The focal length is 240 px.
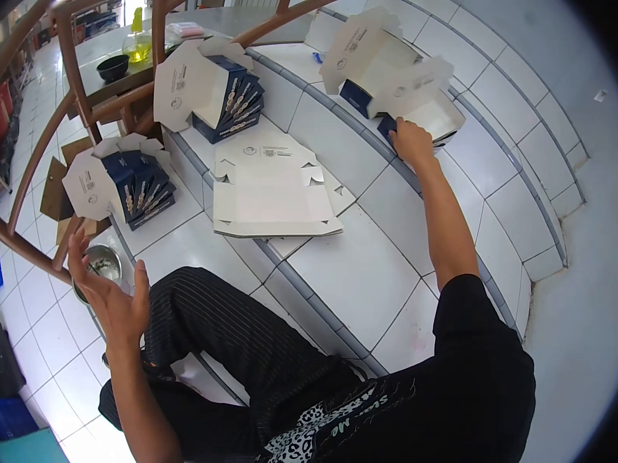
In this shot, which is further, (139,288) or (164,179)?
(164,179)

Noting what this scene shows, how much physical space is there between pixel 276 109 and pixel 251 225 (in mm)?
414

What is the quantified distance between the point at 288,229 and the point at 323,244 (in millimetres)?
103

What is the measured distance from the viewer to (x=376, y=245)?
25.35 inches

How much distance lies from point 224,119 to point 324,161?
307mm

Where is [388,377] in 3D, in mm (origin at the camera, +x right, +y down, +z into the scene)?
(108, 188, 253)

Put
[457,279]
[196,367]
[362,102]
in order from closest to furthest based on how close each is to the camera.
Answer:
[457,279] → [362,102] → [196,367]

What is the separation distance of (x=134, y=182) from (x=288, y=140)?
1.476ft

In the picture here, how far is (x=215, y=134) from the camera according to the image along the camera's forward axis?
565 millimetres

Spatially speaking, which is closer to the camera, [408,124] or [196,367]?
[408,124]

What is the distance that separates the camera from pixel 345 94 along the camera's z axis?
55.6 cm

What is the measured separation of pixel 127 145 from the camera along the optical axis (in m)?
0.46

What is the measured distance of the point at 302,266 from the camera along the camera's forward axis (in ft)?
1.78

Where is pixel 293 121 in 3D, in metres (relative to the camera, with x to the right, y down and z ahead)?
(-0.041, -0.333, 0.661)

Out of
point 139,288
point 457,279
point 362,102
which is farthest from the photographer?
point 362,102

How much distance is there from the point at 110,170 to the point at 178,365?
0.63 metres

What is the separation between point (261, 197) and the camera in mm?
553

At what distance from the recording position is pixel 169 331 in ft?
1.27

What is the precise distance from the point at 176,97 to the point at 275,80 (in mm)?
294

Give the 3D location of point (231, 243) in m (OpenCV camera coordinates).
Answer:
(-0.232, 0.037, 0.687)

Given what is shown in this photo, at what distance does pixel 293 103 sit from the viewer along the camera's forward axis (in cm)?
61.5

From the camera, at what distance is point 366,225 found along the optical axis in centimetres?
65.3
